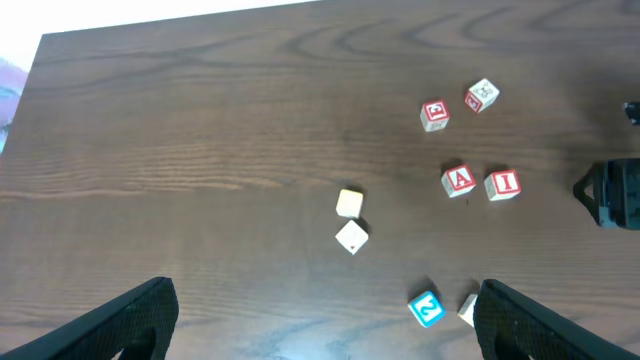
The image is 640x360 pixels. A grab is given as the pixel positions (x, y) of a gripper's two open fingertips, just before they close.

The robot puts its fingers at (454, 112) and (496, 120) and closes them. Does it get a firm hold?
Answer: No

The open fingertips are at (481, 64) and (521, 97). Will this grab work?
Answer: No

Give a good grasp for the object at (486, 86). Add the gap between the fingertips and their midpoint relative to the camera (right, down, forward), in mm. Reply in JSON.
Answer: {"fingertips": [[453, 106], [503, 93]], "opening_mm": 75, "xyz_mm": [228, -118, 473]}

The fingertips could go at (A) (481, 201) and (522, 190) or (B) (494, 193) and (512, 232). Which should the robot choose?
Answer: A

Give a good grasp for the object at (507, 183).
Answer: [[494, 169], [506, 207]]

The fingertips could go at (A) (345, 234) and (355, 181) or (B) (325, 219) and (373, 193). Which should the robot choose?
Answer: B

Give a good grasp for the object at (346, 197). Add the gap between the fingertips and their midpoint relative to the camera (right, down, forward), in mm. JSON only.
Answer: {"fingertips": [[332, 202], [368, 211]], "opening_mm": 51, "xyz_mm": [39, 37, 447]}

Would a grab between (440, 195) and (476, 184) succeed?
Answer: Yes

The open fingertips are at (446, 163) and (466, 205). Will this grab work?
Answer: Yes

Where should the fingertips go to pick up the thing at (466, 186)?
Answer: [[434, 193], [476, 173]]

